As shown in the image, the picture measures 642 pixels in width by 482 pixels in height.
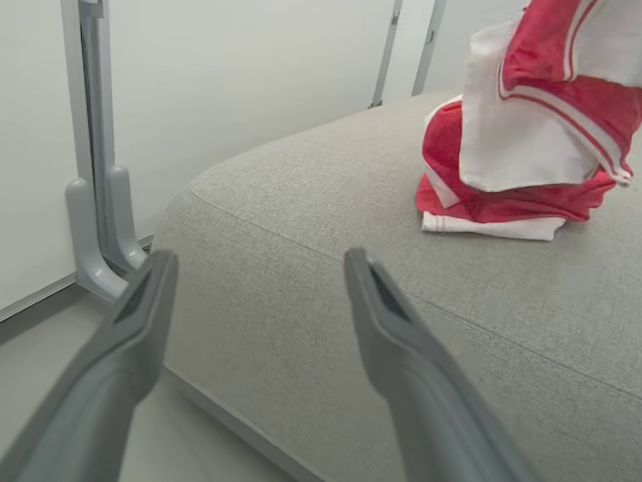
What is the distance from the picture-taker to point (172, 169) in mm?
824

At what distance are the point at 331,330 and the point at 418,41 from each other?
1.23 meters

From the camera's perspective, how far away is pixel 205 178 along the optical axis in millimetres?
487

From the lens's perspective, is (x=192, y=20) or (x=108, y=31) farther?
(x=192, y=20)

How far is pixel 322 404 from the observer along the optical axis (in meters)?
0.40

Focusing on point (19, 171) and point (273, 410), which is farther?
point (19, 171)

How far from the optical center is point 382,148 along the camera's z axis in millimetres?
558

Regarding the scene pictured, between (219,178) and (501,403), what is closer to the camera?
(501,403)

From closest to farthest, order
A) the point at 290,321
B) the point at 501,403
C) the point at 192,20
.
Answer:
the point at 501,403 → the point at 290,321 → the point at 192,20

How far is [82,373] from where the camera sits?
68mm

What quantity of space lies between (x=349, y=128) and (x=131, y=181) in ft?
1.28

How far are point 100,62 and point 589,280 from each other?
64.5 centimetres

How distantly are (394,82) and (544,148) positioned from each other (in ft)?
3.85

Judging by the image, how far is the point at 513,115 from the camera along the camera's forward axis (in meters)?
0.35

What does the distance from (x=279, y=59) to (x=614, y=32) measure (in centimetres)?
77.5

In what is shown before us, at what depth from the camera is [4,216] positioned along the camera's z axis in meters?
0.56

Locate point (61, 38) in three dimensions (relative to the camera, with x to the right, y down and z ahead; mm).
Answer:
(-340, -267, 538)

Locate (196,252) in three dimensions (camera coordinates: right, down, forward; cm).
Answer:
(-12.6, 1.2, 43.7)

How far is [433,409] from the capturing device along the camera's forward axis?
0.06 m

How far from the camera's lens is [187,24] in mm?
714

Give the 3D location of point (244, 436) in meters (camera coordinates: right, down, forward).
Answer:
(-0.090, 0.231, 0.520)

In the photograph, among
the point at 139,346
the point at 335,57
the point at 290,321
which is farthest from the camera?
the point at 335,57

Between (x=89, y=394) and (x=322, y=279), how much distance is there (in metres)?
0.32
